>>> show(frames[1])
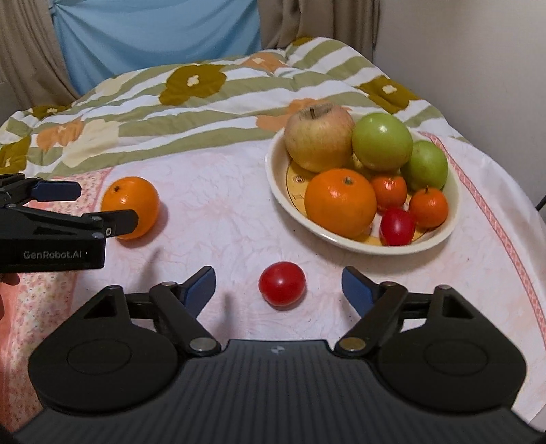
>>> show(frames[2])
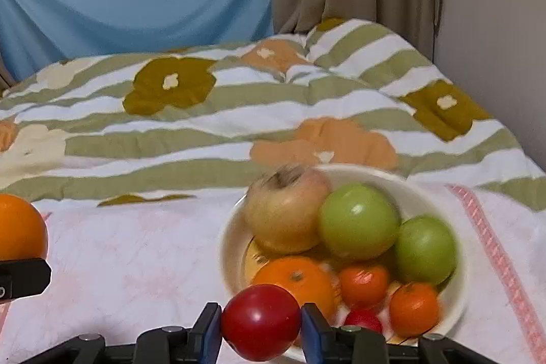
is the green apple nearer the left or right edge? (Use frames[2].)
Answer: Right
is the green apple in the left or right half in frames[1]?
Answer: Right
